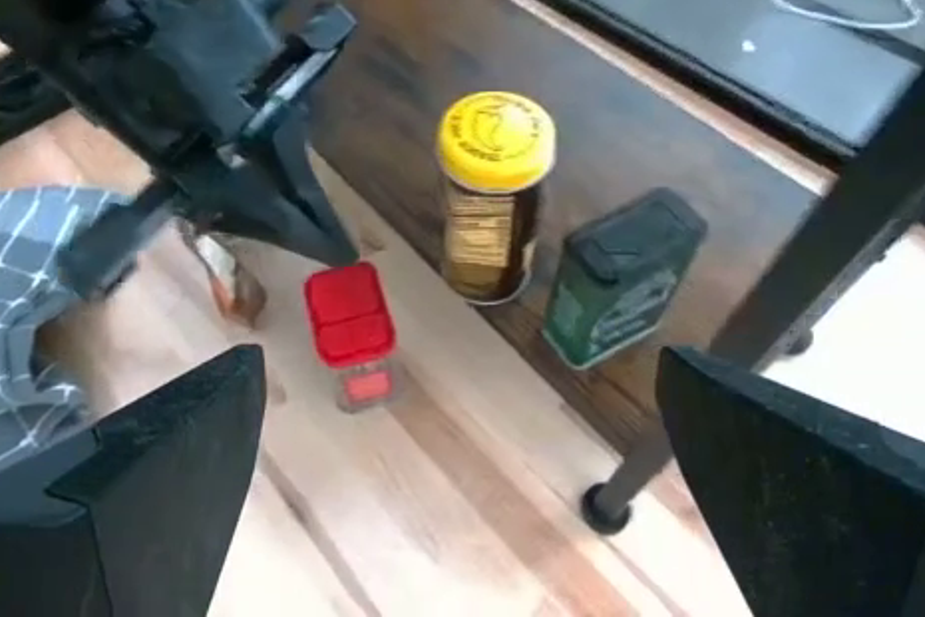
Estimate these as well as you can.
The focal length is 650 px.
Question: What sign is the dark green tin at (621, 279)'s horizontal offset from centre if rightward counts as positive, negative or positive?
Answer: Positive

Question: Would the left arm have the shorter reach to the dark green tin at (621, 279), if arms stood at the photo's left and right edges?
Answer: No

